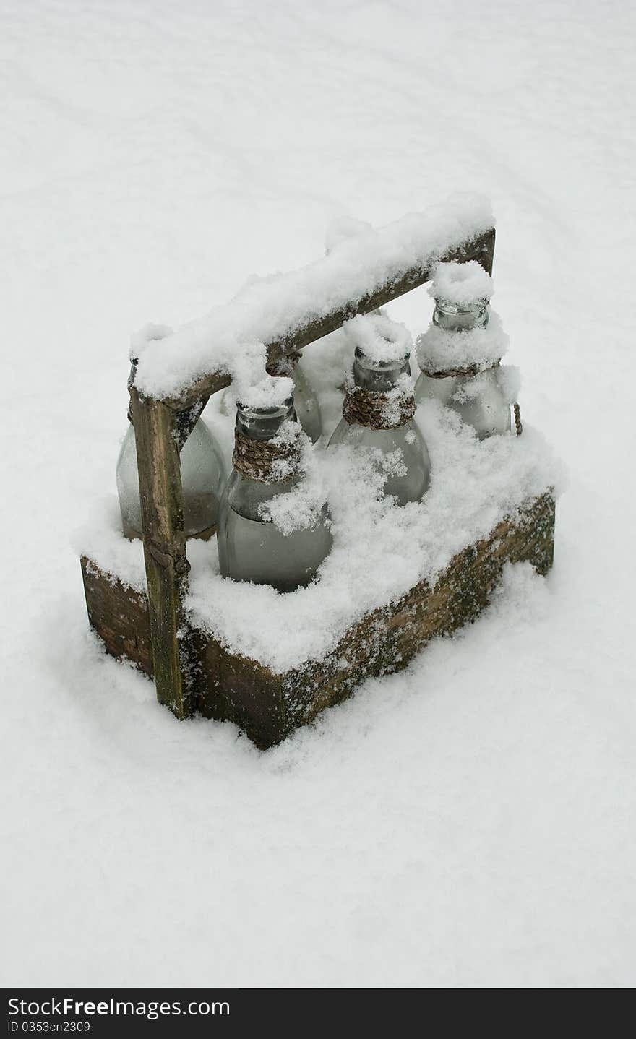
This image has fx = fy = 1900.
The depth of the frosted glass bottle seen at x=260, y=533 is 105.4 cm.
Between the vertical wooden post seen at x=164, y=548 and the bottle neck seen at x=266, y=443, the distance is 8.1 cm.
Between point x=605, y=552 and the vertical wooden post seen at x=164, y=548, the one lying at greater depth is point x=605, y=552.
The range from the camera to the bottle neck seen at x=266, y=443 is 102.1 cm.
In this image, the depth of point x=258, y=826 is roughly 104.2 cm.
